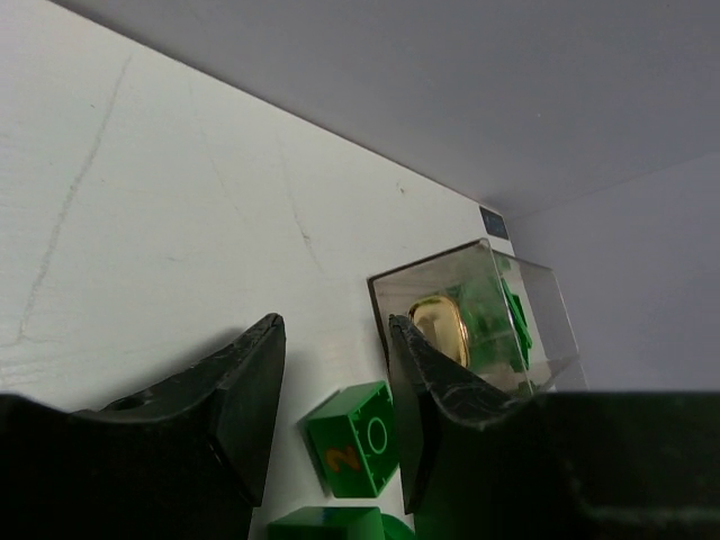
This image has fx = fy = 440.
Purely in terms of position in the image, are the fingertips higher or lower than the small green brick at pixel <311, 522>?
higher

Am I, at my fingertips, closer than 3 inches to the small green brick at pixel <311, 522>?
yep

